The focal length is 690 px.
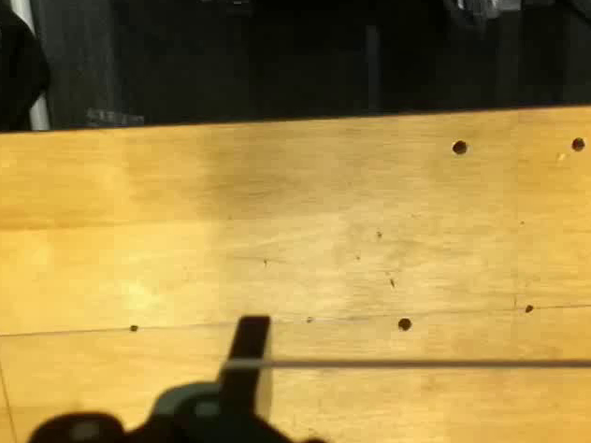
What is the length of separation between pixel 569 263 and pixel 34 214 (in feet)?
1.24

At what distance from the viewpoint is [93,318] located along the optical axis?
1.663ft

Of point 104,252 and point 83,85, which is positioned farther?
point 83,85

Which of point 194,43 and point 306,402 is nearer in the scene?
point 306,402

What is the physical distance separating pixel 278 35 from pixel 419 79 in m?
0.22

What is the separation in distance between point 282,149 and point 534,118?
0.17m

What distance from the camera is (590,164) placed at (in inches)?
18.21

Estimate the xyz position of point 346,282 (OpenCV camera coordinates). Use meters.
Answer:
(0.037, 0.044, 0.491)

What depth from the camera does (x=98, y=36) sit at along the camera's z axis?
3.430 feet

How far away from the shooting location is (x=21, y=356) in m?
0.52

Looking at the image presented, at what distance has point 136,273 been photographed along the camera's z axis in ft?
1.63

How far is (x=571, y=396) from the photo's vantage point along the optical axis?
0.50m

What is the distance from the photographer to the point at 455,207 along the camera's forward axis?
0.47 metres

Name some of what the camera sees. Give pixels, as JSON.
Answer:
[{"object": "rubber band", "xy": [450, 364]}]

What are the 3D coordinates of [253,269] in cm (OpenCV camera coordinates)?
(-3.0, 3.5, 49.2)

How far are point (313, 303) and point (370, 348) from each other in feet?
0.18

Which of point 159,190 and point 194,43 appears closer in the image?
point 159,190

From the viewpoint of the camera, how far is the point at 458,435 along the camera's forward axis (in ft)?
1.68
